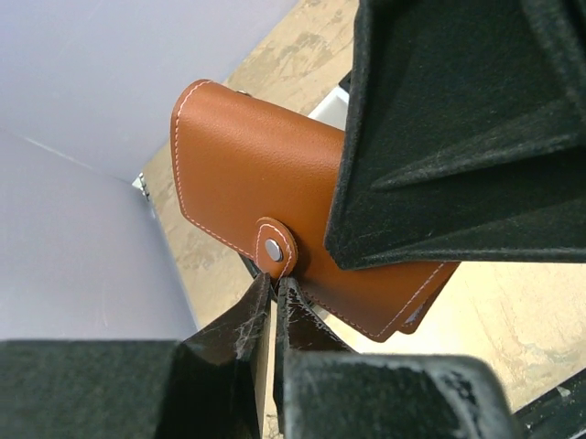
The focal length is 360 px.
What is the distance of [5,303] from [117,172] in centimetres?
41.3

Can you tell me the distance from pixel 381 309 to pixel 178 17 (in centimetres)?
65.9

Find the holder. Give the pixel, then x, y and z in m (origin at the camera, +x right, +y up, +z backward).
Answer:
(247, 174), at (-0.017, 0.016, -0.119)

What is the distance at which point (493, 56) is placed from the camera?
62 mm

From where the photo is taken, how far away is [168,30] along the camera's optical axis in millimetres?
616

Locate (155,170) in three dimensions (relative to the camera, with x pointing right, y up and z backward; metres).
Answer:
(-0.299, 0.109, -0.745)

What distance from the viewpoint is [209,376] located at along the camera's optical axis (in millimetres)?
42

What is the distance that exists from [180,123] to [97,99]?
0.64m

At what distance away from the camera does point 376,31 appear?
6.4 cm

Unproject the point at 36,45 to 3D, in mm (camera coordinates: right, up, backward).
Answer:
(-404, 275, -545)

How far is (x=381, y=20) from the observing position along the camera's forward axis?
6.3 cm

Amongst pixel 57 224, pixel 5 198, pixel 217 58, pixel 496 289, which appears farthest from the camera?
pixel 217 58

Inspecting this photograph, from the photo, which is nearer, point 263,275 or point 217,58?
point 263,275

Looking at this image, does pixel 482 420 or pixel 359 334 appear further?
pixel 359 334

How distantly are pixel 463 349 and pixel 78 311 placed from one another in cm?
47.1

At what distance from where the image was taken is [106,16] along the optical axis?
561 millimetres

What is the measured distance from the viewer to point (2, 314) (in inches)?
15.26

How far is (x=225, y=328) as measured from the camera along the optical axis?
0.284 ft
